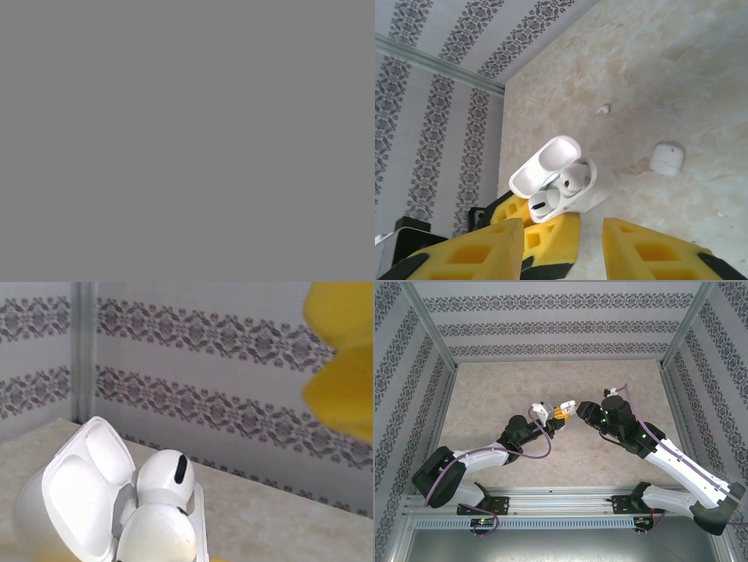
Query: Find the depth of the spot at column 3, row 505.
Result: about 509 millimetres
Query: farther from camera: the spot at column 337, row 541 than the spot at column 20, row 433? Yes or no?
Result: no
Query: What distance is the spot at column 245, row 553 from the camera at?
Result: about 483 millimetres
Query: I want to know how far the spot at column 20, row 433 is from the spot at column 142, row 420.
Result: about 238 millimetres
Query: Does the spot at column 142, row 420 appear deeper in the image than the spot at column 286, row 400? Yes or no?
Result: yes
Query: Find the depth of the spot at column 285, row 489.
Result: about 715 millimetres
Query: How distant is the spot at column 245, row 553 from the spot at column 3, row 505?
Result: about 316 millimetres
